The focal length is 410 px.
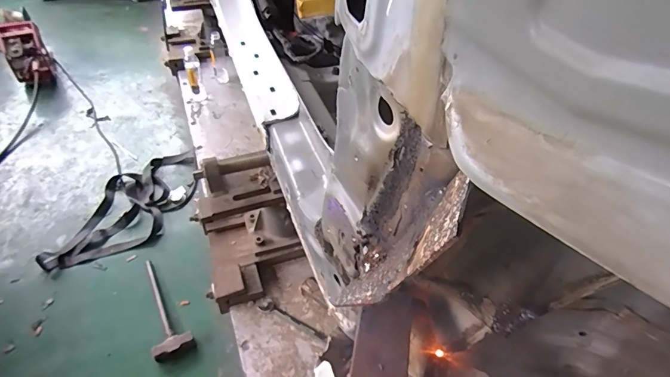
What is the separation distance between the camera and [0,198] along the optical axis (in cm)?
204.1

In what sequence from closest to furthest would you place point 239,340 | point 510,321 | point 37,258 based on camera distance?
1. point 510,321
2. point 239,340
3. point 37,258

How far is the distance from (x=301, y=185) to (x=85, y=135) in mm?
2240

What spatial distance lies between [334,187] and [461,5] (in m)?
0.243

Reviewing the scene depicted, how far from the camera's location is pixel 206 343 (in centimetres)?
148.0

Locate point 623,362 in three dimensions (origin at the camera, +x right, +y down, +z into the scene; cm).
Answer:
(32.4, 19.5, 46.0)

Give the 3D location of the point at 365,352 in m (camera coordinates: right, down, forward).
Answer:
(0.026, 0.142, 0.353)

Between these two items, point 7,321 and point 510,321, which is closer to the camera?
point 510,321

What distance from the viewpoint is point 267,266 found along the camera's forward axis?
1.075 metres

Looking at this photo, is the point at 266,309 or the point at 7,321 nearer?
the point at 266,309

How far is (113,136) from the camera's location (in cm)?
234.6

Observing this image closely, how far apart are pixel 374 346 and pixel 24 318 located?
1722mm

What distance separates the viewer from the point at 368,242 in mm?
336

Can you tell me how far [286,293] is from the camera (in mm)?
1035

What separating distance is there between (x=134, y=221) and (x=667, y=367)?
193.3 cm

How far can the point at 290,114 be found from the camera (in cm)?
78.7

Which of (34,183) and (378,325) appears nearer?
(378,325)

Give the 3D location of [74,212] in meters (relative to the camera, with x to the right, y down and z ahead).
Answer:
(-1.238, 0.112, 1.947)

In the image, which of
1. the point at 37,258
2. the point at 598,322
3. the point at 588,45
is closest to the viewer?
the point at 588,45

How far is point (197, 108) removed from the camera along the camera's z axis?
162.9 centimetres

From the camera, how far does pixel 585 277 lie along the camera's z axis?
26.6 cm

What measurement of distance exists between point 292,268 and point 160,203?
113.8 centimetres

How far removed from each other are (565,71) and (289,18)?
3.412 feet
